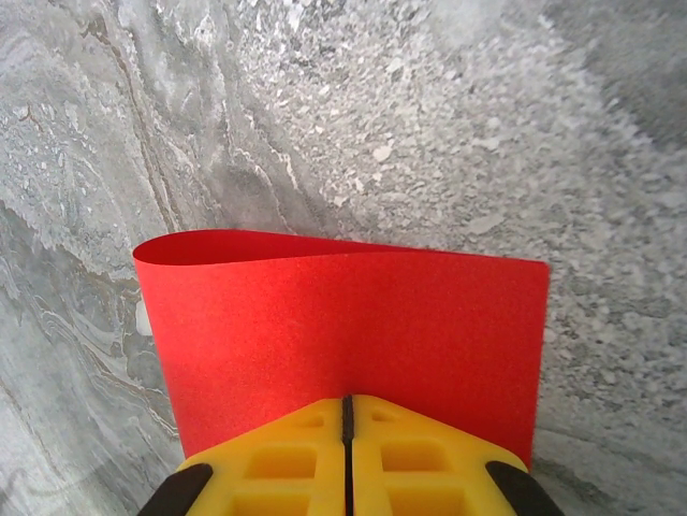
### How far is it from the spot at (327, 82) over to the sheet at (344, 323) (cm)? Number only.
5

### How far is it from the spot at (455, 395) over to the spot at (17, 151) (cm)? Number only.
20

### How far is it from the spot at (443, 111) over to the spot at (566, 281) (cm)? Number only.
3

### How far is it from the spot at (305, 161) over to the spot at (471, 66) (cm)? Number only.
4

